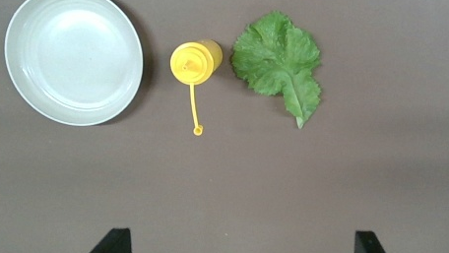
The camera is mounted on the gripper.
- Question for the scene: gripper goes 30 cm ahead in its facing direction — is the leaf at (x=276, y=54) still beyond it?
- yes
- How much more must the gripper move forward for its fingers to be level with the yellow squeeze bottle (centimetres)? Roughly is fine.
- About 26 cm along the axis.
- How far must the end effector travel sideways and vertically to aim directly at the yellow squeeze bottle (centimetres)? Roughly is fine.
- The move is 7 cm to the left and 7 cm up.
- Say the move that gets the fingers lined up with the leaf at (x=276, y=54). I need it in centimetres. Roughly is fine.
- It needs 2 cm to the right and 8 cm up.
